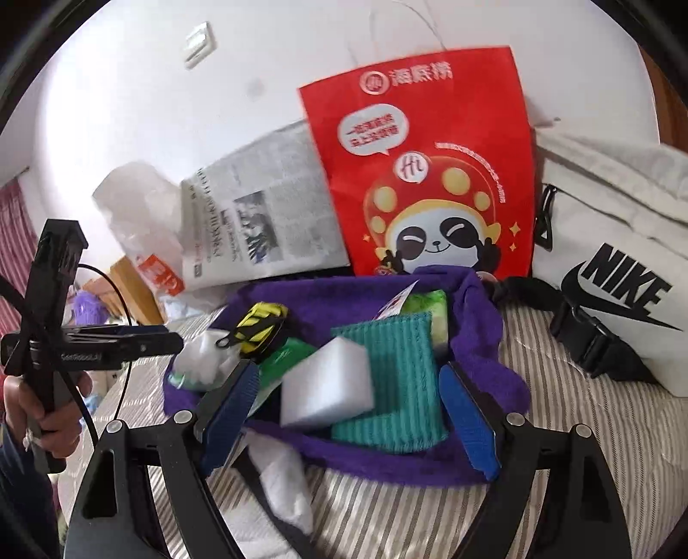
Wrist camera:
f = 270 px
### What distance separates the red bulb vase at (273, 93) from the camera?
Red bulb vase not visible.

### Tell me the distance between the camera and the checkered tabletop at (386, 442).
Not visible.

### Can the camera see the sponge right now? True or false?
True.

